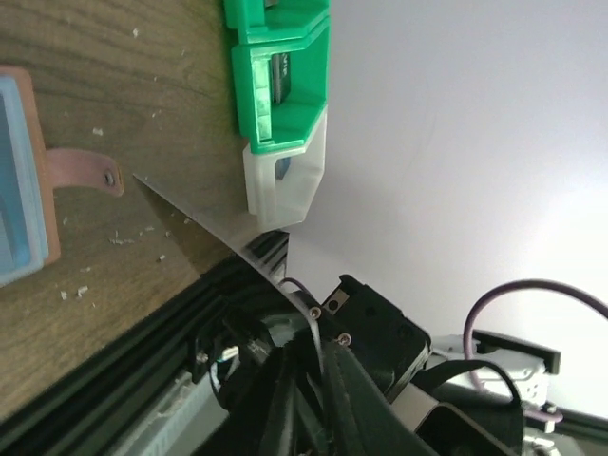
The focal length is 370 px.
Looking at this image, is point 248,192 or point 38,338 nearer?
point 38,338

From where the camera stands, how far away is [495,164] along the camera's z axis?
2.237 feet

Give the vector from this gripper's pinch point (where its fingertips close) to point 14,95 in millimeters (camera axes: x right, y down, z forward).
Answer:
(-141, -100, 81)

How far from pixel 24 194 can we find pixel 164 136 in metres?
0.14

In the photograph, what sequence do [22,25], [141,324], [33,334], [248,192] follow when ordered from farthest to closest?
[248,192] > [141,324] > [33,334] > [22,25]

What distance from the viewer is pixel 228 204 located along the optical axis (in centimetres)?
46.2

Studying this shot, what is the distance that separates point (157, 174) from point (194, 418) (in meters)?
0.31

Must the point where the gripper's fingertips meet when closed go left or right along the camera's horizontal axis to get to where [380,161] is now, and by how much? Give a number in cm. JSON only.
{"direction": "right", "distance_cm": 14.0}

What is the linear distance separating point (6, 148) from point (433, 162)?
0.66 meters

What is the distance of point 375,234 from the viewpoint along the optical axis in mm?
762

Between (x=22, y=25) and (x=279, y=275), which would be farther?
(x=279, y=275)

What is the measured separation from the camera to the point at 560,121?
2.104 feet

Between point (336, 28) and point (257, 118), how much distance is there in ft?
1.24

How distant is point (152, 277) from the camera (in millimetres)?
326

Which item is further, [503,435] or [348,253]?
[348,253]

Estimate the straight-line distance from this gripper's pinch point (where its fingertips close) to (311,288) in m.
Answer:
0.73

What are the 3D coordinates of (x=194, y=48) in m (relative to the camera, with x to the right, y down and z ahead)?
(-0.102, -0.163, 0.331)

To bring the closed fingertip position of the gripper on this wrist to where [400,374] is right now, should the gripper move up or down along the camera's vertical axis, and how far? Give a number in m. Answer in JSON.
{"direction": "down", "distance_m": 0.030}

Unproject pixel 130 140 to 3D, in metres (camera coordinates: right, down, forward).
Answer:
(-0.129, -0.066, 0.270)

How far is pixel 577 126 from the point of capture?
637 mm

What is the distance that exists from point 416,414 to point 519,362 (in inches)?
12.79

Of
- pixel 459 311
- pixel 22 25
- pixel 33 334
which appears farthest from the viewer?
pixel 459 311

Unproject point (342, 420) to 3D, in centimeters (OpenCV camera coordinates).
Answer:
(0.6, 3.1, 6.0)

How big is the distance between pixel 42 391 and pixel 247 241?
344 mm

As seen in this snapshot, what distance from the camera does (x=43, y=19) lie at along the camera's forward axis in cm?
19.1

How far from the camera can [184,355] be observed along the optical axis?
1.325 feet

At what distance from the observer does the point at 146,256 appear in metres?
0.31
